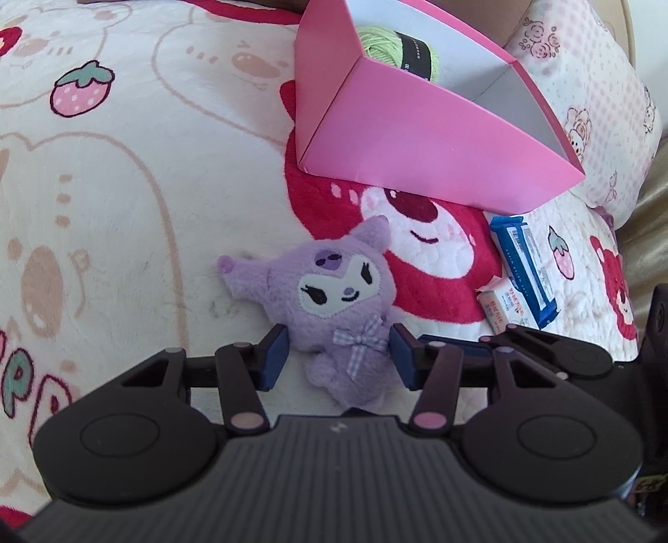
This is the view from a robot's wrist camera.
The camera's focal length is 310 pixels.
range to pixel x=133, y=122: 17.4 cm
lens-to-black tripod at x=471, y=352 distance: no black tripod visible
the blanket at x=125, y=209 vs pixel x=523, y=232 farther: pixel x=523, y=232
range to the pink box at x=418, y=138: 19.4 cm
